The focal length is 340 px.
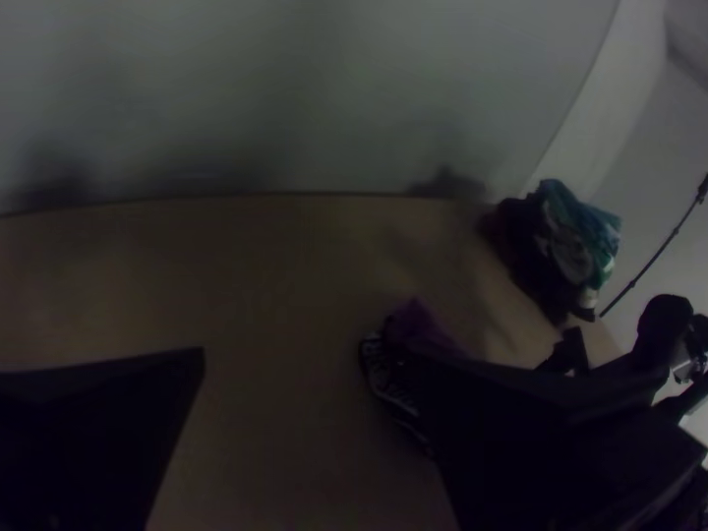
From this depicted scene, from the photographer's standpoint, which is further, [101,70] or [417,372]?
[101,70]

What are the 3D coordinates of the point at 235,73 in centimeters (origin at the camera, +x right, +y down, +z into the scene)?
(-17.4, -30.4, 44.6)

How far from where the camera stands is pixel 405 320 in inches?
16.17

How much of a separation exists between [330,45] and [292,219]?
1.011ft

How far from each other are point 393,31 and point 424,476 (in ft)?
2.210

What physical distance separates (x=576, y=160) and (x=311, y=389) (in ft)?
4.835

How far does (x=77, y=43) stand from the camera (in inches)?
10.44

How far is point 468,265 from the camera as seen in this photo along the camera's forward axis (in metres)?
0.609

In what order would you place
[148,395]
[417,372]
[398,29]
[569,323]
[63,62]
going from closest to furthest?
1. [148,395]
2. [417,372]
3. [63,62]
4. [398,29]
5. [569,323]

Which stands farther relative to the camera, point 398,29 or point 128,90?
point 398,29

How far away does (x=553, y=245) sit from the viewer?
614 mm

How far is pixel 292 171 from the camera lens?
66.2 cm

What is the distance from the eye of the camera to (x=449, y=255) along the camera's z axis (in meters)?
0.609

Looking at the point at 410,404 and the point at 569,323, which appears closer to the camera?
the point at 410,404

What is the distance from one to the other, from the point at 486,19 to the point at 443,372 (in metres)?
0.789

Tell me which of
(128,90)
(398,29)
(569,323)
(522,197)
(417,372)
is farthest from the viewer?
(522,197)

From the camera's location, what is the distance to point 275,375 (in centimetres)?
32.3

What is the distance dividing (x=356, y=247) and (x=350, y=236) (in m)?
0.024

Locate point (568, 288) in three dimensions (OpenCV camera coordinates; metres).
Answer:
(0.440, 0.043, 0.589)

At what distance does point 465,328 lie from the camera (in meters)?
0.482

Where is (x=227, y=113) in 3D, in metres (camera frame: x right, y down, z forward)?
(-0.201, -0.255, 0.494)

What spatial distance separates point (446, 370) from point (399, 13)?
24.68 inches

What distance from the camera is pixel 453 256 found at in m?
0.612
